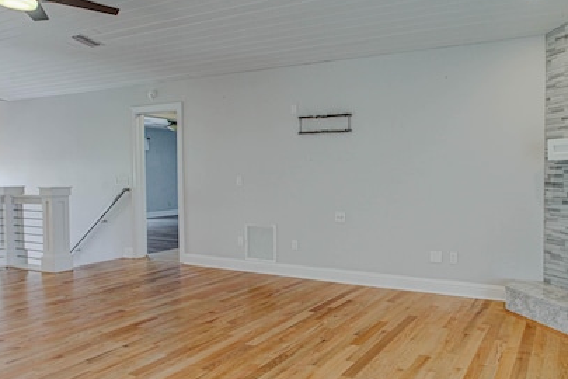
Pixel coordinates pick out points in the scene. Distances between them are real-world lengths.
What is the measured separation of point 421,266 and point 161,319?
263 centimetres

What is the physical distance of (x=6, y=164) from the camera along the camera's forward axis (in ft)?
27.8

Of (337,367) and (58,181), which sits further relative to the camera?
(58,181)

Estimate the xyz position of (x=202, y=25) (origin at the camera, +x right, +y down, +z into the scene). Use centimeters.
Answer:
(-74, -156, 414)

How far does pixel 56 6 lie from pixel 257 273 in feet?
11.5

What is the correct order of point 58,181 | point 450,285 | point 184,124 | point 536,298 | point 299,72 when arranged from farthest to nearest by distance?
point 58,181, point 184,124, point 299,72, point 450,285, point 536,298

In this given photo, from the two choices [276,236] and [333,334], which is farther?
[276,236]

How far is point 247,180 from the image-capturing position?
5.66 m

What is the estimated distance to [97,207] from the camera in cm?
718

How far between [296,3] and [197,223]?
3572mm

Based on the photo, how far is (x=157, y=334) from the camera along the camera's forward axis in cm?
349

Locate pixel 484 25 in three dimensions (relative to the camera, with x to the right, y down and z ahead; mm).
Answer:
(1844, -1503, 3580)

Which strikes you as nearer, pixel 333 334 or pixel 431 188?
pixel 333 334

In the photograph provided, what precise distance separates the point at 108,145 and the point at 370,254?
15.1 feet

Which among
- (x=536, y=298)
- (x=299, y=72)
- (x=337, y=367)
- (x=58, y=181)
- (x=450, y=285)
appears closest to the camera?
(x=337, y=367)

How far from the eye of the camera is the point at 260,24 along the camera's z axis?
13.2ft

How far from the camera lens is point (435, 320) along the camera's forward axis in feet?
11.4

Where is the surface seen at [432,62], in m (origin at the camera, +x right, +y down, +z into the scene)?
(1.60, -1.36, 4.26)

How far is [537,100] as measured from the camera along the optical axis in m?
3.70

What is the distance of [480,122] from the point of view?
13.2ft

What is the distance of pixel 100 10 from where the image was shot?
129 inches

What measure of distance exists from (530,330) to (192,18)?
4.02 metres

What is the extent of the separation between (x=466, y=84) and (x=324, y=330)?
9.22 ft
